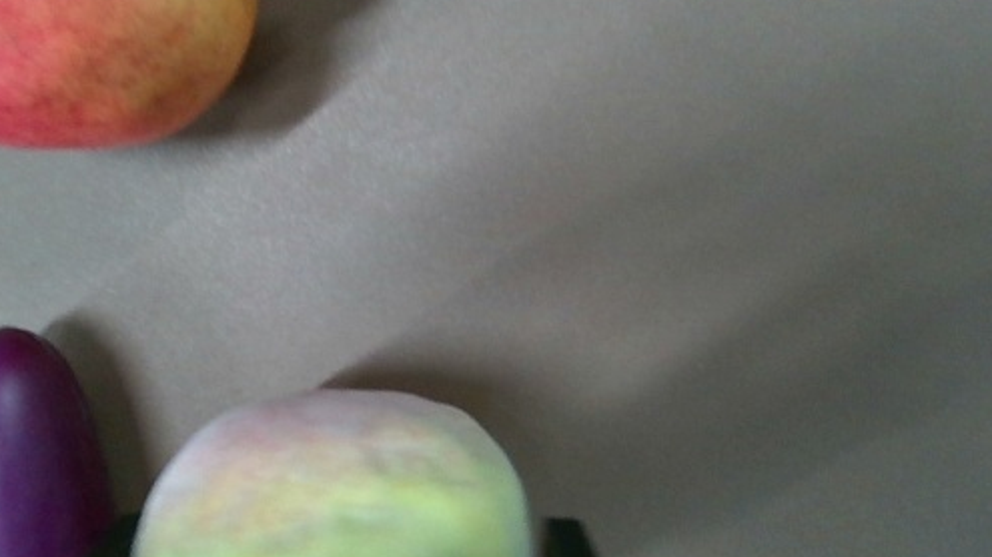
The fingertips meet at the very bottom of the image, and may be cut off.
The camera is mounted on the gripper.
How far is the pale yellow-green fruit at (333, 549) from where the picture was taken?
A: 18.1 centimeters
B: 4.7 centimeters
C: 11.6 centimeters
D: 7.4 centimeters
C
